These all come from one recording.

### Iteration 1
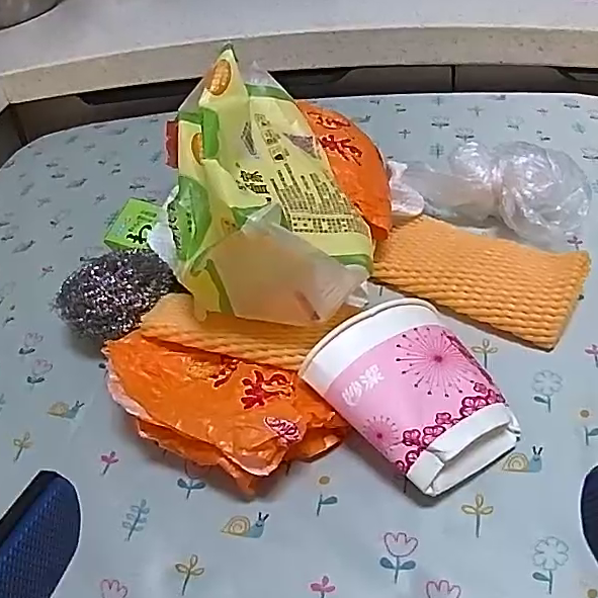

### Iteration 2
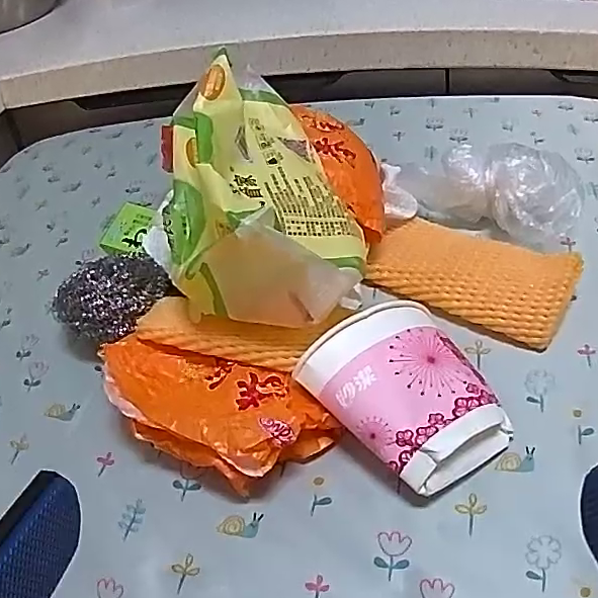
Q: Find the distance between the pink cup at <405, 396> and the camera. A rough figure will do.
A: About 0.28m.
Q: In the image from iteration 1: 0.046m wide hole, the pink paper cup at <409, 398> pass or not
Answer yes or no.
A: No.
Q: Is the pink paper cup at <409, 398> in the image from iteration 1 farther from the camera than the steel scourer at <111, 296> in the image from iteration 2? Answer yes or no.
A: No.
